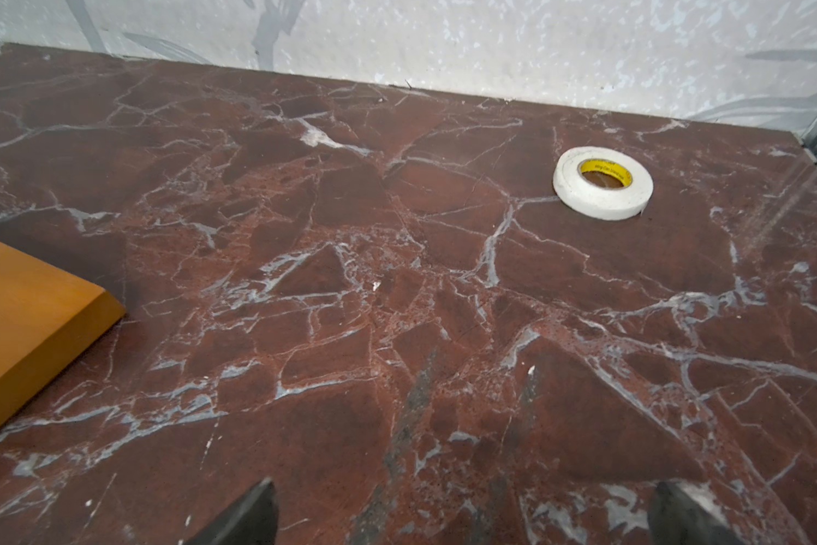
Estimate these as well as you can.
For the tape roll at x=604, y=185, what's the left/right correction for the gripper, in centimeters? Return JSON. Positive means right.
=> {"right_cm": 11.2}
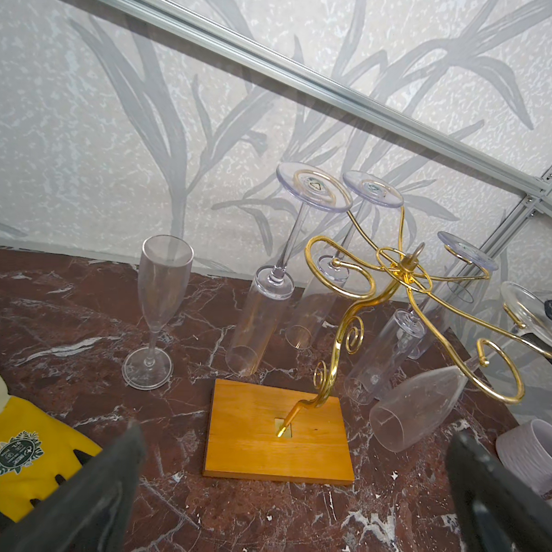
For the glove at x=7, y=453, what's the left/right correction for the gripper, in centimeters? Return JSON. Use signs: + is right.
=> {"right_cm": -28.8}
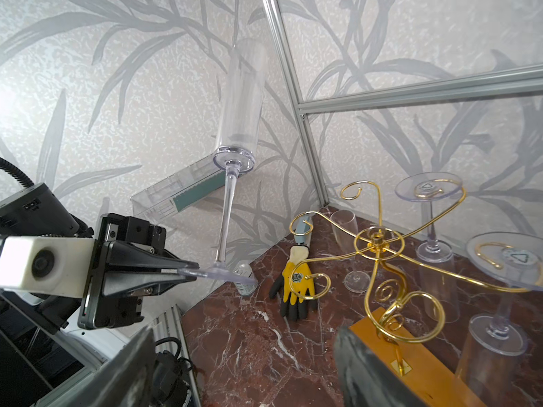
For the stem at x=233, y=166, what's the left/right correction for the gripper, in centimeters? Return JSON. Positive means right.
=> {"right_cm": -1.1}
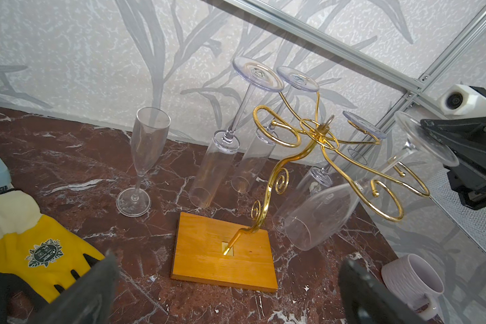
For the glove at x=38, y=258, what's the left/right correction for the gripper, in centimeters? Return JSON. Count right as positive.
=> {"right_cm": -26.9}
